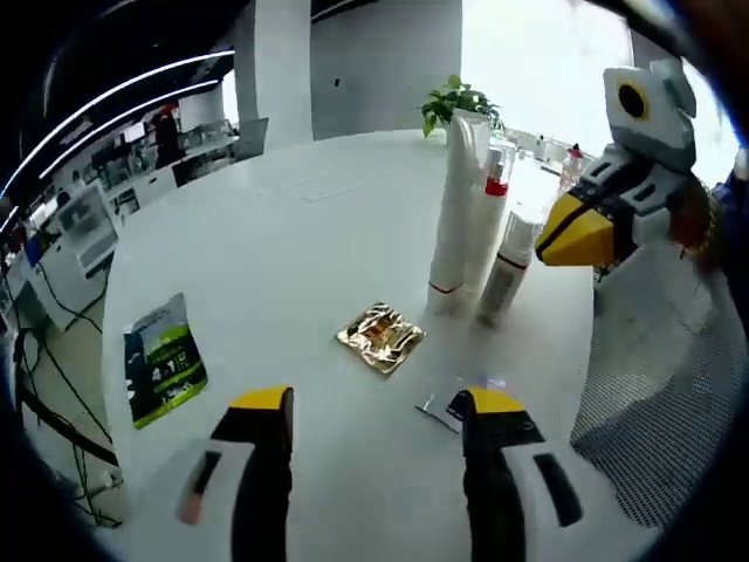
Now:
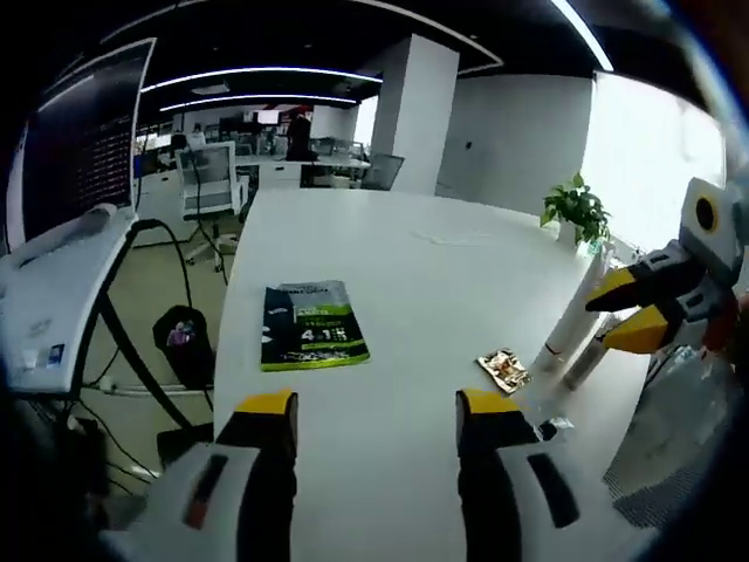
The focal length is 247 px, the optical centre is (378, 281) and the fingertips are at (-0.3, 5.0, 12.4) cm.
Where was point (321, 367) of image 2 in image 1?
[172, 407]
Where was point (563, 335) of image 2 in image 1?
[449, 267]
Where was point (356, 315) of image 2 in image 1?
[192, 332]
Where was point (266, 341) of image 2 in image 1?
[131, 396]
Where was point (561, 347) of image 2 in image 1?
[453, 281]
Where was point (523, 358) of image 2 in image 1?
[408, 309]
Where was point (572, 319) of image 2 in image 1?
[454, 241]
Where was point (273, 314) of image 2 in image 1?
[131, 363]
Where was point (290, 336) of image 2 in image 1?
[146, 382]
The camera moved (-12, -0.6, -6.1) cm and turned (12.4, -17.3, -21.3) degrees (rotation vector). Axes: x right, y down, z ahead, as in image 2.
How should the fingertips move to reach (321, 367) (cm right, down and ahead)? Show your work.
Match in image 1: (172, 407)
Lens distortion: too large to triangulate
Estimated depth ≈ 24.1 cm
Right of the camera ≈ -6.0 cm
Down from the camera ≈ 8.9 cm
Offset = (right, down, depth) − fingertips = (-6.0, 8.9, 24.1) − (-0.3, 5.0, 12.4) = (-5.7, 3.9, 11.7) cm
If I closed now, would that point be between the fingertips? no
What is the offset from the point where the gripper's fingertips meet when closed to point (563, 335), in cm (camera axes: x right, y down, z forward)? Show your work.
Match in image 1: (449, 267)
Lens distortion: too large to triangulate
Estimated depth ≈ 24.0 cm
Right of the camera ≈ 23.1 cm
Down from the camera ≈ 6.8 cm
Offset = (right, down, depth) − fingertips = (23.1, 6.8, 24.0) − (-0.3, 5.0, 12.4) = (23.4, 1.8, 11.6) cm
If I closed now, would that point be between the fingertips? no
